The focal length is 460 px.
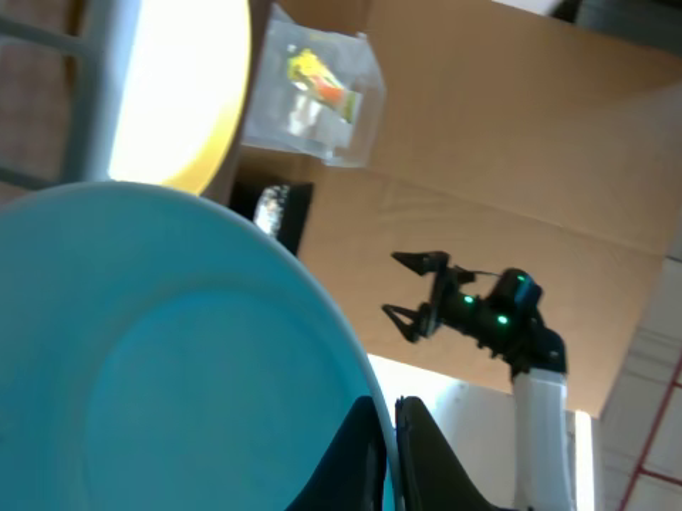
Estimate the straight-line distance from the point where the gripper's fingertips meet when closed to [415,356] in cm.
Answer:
99.9

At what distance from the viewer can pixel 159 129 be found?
33.6cm

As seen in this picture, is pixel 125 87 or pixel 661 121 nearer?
pixel 125 87

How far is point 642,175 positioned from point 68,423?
3.629ft

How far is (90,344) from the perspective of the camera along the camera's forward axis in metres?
0.14

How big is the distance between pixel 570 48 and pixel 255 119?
0.77 m

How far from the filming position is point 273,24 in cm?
46.3

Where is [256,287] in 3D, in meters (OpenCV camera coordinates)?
(-0.023, 0.009, 0.133)

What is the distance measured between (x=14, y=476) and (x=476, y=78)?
3.337 ft

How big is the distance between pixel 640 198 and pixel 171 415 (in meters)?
1.08

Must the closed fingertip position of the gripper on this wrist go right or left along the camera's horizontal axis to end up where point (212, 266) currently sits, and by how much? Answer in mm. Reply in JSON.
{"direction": "left", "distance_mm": 42}

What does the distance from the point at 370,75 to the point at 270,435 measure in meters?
0.58

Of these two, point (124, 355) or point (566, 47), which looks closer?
point (124, 355)

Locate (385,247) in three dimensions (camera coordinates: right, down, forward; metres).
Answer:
(0.104, -0.018, 1.052)

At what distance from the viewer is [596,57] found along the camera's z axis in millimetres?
922

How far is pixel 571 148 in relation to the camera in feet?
3.14

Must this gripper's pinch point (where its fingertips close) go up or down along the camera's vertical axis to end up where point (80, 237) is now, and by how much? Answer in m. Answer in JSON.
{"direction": "up", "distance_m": 0.038}

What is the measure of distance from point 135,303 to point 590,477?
12.860ft

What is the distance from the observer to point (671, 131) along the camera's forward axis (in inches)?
36.04

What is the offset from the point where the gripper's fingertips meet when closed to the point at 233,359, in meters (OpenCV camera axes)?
(-0.038, -0.004, 0.041)

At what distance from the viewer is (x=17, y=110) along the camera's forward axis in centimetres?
22.4

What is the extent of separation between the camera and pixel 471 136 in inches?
38.83

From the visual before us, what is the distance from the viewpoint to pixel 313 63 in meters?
0.55

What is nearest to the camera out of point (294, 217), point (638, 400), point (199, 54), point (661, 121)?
point (199, 54)

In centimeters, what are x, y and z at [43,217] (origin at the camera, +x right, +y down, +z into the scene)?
(-6.8, -0.9, 11.1)

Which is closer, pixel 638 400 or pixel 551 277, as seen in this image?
pixel 551 277

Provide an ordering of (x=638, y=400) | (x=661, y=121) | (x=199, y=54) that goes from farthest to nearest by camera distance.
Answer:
(x=638, y=400) → (x=661, y=121) → (x=199, y=54)
